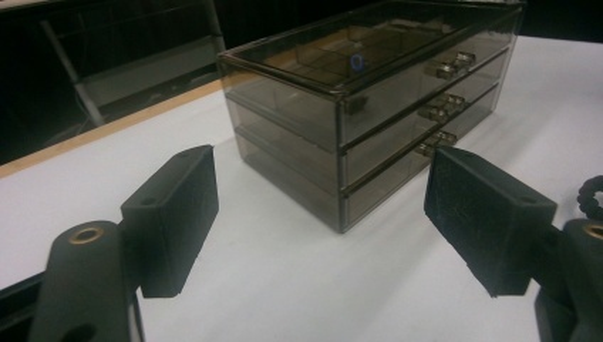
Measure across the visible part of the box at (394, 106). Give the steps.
Actual size ≈ 26.5 cm
Opposite edges: (241, 154), (504, 72)
Size in the image = √((504 - 241)² + (154 - 72)²) = 275 px
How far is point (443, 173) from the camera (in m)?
0.095
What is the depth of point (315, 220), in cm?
23.2
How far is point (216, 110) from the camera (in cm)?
39.7
